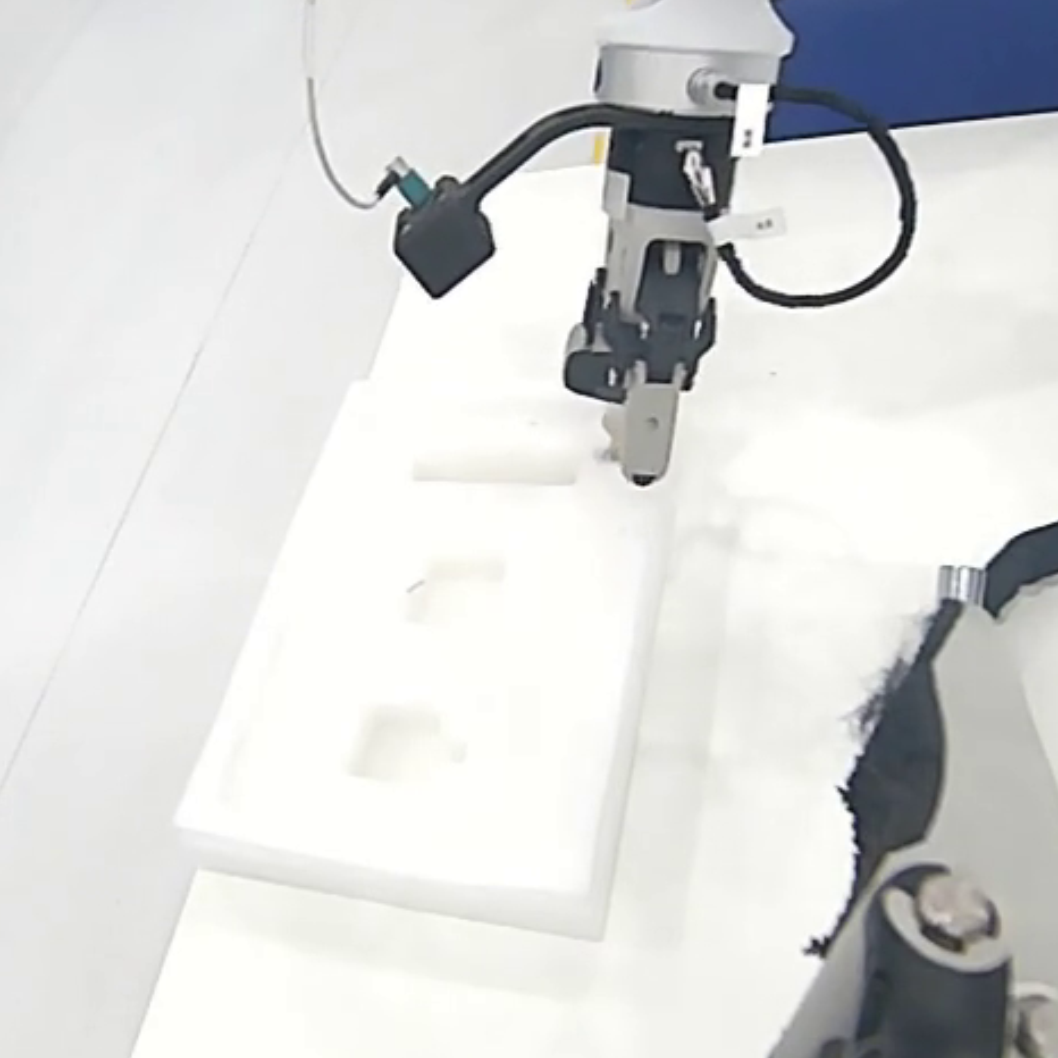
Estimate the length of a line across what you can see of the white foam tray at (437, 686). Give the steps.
Physical size ≈ 20.4 cm
Edges: (258, 611), (642, 680)
Apparent size = √((642 - 258)² + (680 - 611)²) = 390 px
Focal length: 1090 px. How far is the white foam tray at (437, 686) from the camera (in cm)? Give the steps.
Distance = focal length × physical size / apparent size = 1090 × 20.4 / 390 = 57.0 cm
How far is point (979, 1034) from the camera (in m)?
0.076
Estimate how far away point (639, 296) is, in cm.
47.4
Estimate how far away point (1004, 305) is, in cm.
61.1
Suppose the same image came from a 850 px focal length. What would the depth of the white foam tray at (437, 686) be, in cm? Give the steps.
Distance = focal length × physical size / apparent size = 850 × 20.4 / 390 = 44.5 cm
